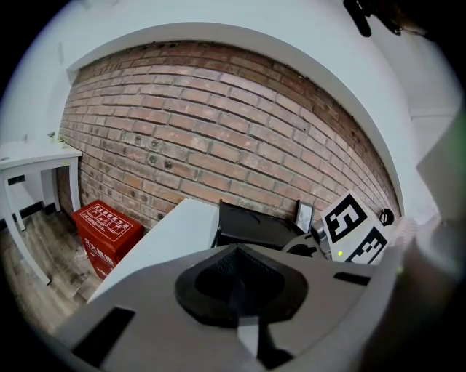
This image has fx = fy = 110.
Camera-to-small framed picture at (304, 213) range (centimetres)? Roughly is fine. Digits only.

45

